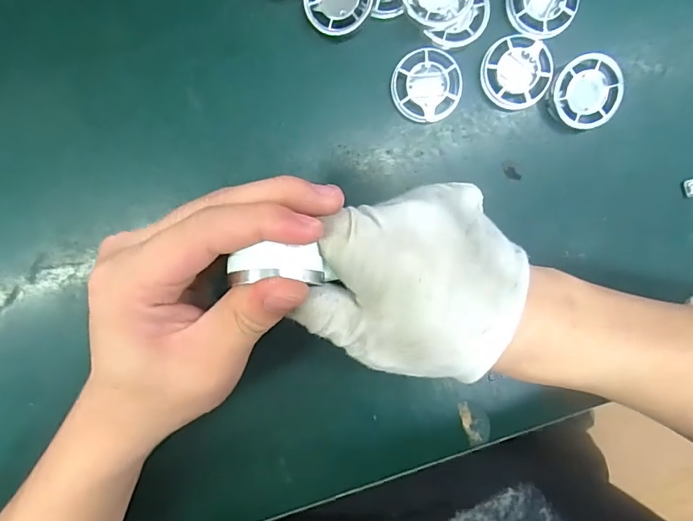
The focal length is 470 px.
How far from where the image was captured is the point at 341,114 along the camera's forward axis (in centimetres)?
27.3

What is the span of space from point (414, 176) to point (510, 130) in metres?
0.061

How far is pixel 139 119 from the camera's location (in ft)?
0.878

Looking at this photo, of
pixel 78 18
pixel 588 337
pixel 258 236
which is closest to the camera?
pixel 258 236

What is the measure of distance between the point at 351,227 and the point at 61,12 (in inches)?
8.57

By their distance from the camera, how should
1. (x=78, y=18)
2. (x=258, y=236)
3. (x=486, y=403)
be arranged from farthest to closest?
(x=486, y=403) → (x=78, y=18) → (x=258, y=236)

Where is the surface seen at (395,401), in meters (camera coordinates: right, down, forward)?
(0.031, 0.088, 0.291)

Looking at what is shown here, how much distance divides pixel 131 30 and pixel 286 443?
25.8cm

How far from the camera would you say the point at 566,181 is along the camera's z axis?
27.6cm

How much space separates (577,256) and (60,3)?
331mm

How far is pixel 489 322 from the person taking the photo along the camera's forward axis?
19.4 cm

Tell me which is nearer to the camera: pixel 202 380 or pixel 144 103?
pixel 202 380

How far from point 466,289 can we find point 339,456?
0.155m

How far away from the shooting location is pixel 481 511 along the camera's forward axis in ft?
1.099

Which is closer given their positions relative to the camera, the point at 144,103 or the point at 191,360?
the point at 191,360

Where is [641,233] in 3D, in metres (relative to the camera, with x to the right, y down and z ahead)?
(0.179, -0.016, 0.283)

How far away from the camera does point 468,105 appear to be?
270 millimetres

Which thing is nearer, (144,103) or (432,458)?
(144,103)

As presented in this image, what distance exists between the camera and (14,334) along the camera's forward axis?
289 mm

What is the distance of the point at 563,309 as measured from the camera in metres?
0.211

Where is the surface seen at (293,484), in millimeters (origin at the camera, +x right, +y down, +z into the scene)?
(-33, 139, 291)

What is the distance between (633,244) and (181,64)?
286 mm

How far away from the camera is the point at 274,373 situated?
0.292 metres
